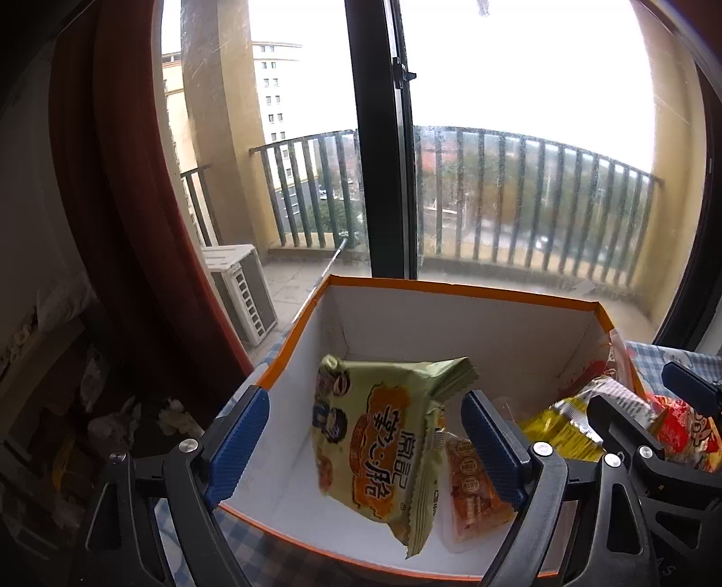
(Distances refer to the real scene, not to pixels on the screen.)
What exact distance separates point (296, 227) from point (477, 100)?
2.076m

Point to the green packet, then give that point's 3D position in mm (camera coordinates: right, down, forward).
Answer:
[384, 438], at (8, 49, 103)

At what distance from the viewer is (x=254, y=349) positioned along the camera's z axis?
152.9 centimetres

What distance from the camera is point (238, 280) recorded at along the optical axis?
132.7cm

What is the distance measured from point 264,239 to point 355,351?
88.26 inches

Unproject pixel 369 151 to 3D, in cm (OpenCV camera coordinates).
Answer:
(0.8, -27.4, 40.9)

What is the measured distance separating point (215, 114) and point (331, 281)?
2.293 metres

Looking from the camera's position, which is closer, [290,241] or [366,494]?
[366,494]

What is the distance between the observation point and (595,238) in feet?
1.350

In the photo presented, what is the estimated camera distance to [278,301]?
1.852 m

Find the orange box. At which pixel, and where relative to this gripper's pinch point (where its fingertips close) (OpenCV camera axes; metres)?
(460, 289), offset (0.091, -0.059, 0.123)

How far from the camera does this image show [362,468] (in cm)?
10.7

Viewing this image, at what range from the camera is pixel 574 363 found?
238 mm

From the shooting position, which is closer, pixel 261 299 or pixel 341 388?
pixel 341 388

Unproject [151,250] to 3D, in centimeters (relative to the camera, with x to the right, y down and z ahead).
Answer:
(-43.7, -13.1, 43.7)

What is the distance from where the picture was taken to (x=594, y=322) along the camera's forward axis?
0.212m

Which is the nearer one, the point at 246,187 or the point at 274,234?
the point at 246,187

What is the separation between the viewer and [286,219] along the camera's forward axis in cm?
223.0

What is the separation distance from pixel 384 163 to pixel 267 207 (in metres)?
2.106
